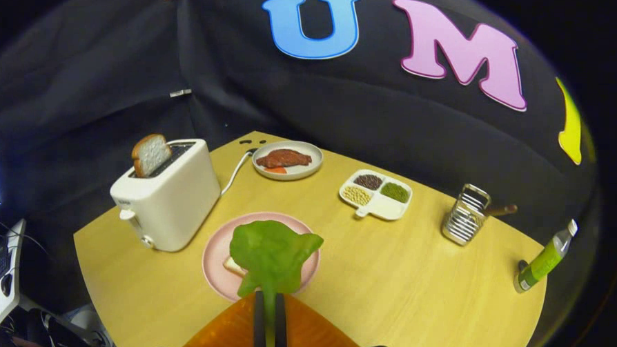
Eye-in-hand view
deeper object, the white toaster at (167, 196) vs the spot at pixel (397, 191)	The spot at pixel (397, 191).
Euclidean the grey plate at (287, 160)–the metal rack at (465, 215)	48 cm.
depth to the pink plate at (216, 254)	33 cm.
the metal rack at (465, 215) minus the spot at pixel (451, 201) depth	-11 cm.
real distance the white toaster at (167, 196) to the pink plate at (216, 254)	14 cm.
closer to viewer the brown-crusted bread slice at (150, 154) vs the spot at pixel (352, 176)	The brown-crusted bread slice at (150, 154).
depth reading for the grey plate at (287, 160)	63 cm.
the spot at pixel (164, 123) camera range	89 cm.
